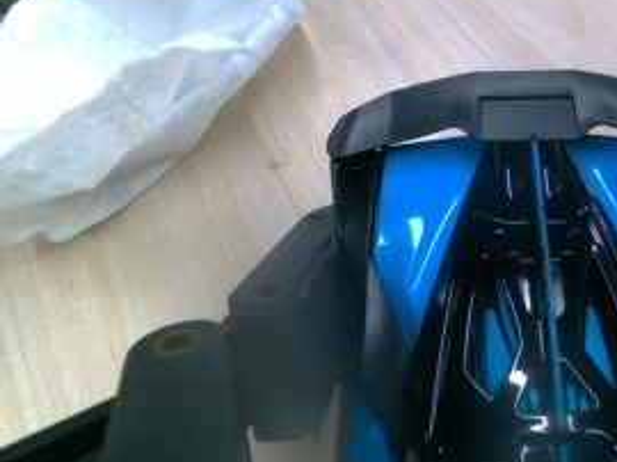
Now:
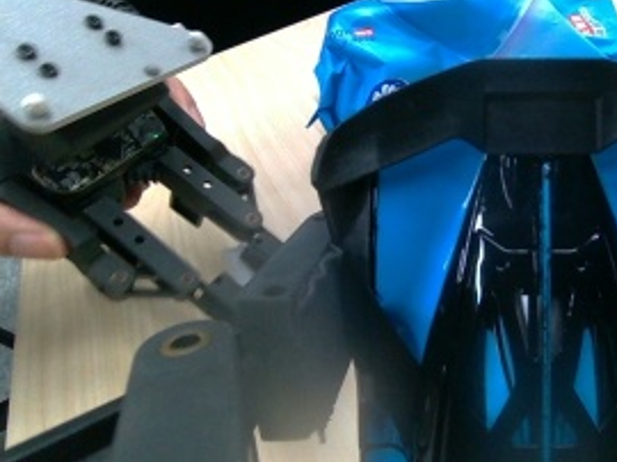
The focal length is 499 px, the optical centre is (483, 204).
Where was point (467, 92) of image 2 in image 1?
moved
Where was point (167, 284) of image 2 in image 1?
out of view
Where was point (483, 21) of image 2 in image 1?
out of view
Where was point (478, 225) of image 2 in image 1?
moved
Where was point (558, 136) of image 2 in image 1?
moved
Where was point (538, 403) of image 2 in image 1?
moved
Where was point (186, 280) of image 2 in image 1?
out of view
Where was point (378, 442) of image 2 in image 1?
moved
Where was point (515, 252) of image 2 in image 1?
moved
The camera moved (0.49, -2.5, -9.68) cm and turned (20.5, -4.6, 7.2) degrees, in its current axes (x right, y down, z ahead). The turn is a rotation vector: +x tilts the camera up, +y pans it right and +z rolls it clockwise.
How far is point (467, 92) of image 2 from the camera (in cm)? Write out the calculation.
Same point in image 1: it moved, so can't triangulate
Depth ~ 6.7 cm
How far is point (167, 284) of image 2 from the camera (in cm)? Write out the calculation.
Same point in image 1: out of view, so can't triangulate
Depth ~ 19.2 cm
